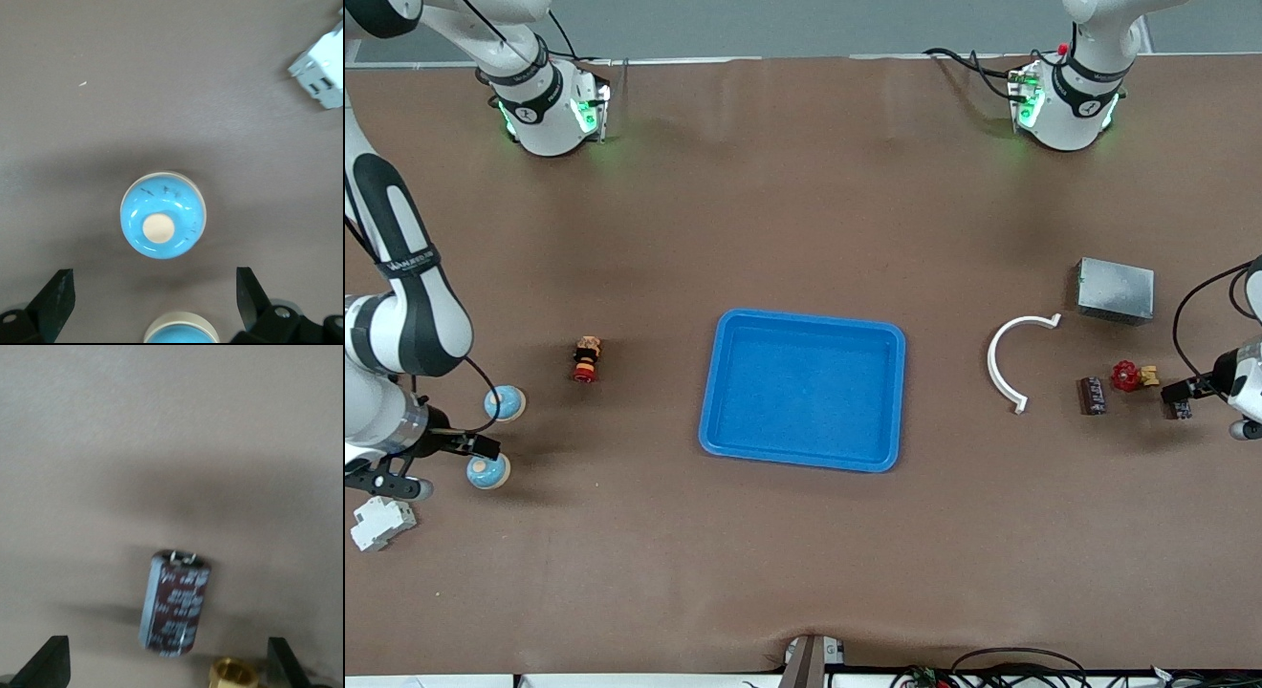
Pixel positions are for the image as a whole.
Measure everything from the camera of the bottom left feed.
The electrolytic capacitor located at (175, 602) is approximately 0.028 m in width.
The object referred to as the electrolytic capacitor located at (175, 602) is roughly 0.052 m long.
